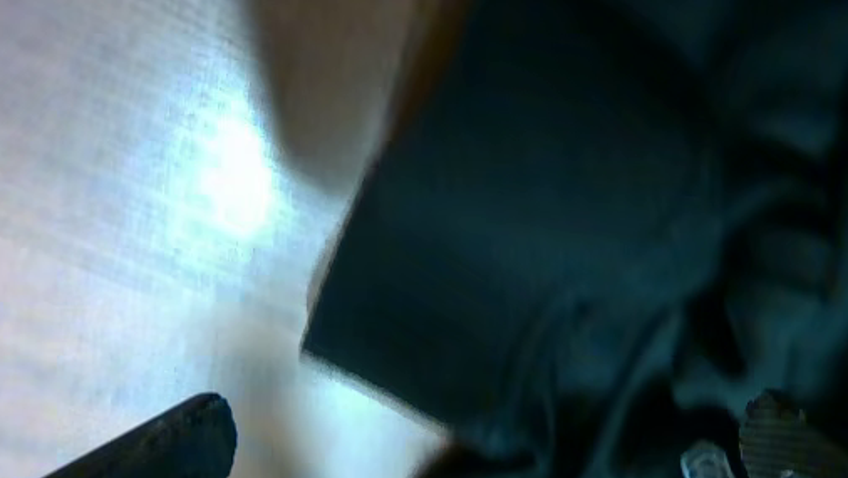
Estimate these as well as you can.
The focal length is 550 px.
alignment offset from the gripper axis to the dark cloth at (689,210):
Right 2 inches and up 1 inch
the dark cloth at (689,210) ahead of fingertips along the approach axis:
2 inches
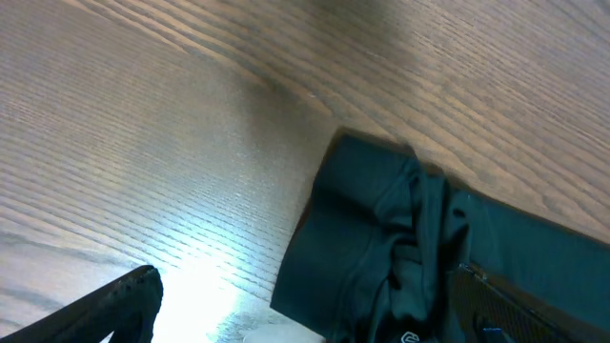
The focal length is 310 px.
the fabric at (393,228) ahead of fingertips along the approach axis:
6 inches
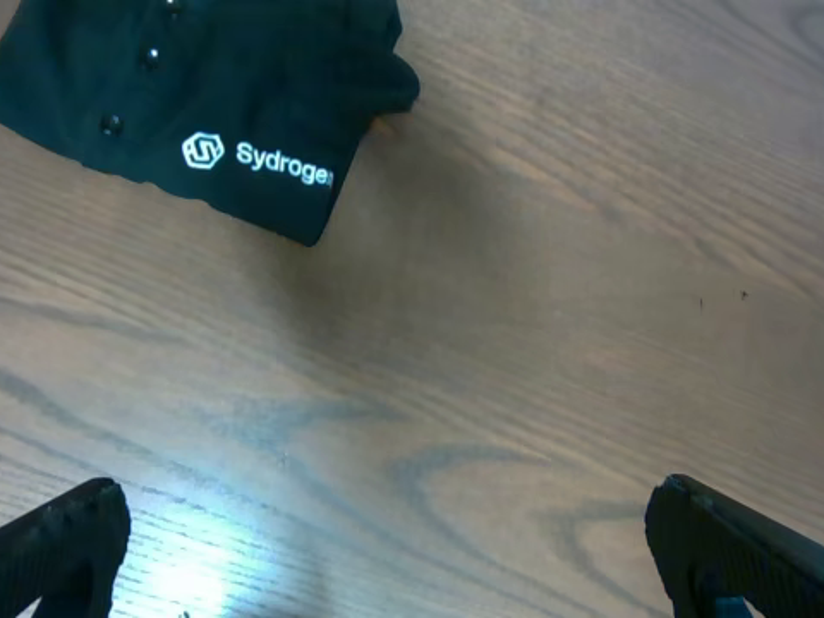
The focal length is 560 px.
the logo at (205,151) ahead of fingertips along the approach axis:
10 inches
